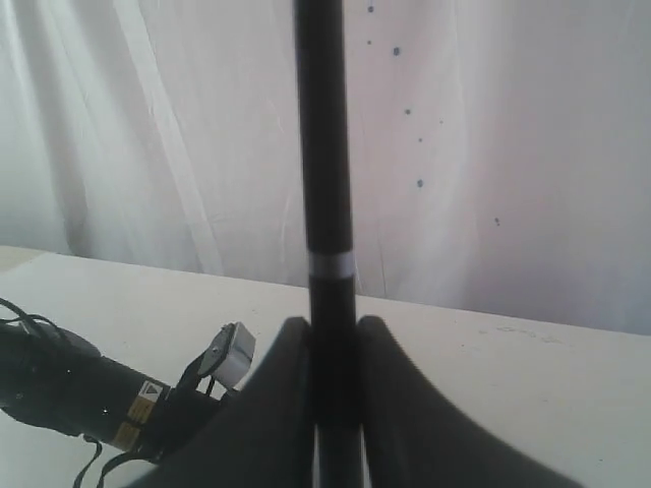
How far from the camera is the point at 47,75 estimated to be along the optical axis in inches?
42.82

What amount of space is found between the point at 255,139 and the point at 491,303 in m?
0.459

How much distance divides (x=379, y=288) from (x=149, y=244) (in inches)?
22.72

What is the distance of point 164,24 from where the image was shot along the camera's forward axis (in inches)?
34.03

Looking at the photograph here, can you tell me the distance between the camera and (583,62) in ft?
1.842

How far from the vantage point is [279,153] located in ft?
2.749

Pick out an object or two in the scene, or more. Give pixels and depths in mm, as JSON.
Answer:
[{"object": "brush handle", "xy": [322, 151], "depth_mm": 100}]

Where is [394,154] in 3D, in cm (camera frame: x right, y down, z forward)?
(10.1, -9.8, 72.5)

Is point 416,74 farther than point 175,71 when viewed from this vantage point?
No

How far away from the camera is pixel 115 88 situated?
992mm

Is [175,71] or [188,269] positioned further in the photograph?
[188,269]

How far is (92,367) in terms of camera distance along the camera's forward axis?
1.265 feet

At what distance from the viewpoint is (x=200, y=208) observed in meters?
0.992

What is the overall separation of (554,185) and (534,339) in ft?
0.621

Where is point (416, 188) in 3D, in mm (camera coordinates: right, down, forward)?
(133, -48, 724)

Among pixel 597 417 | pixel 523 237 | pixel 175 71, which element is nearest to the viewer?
pixel 597 417

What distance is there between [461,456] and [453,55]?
63.3cm

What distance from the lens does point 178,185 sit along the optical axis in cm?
100.1
